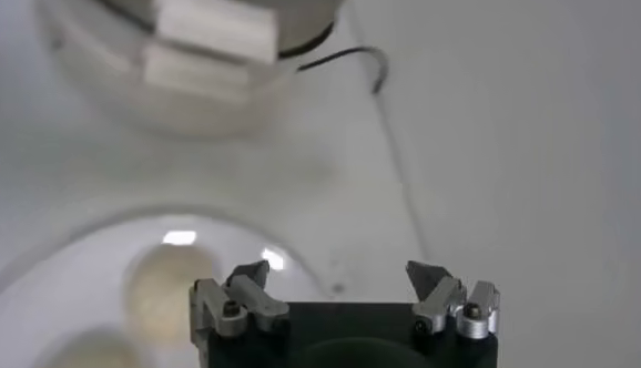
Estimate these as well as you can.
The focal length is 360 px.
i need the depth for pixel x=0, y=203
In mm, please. Around 309 millimeters.
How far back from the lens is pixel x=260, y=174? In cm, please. Around 43.2 centimeters.
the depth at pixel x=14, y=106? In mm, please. Around 346 millimeters.
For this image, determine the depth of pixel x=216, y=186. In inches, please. Around 15.8 inches.
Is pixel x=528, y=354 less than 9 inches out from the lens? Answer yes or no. No.
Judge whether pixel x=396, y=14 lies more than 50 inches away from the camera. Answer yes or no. No.
